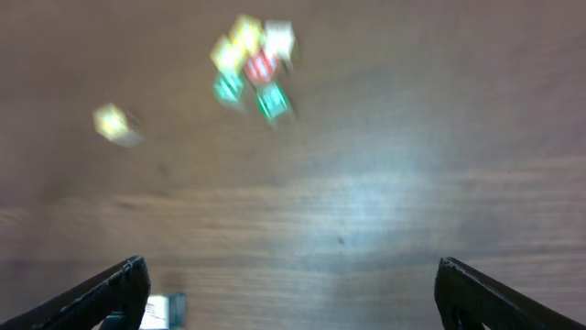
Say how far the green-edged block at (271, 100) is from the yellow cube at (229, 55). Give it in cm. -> About 7.9 centimeters.
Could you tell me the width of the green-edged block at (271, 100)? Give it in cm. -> I'd say 2.9 centimeters.
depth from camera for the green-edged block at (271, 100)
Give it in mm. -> Approximately 307 millimeters.
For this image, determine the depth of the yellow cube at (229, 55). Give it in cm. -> About 33.4 centimeters.
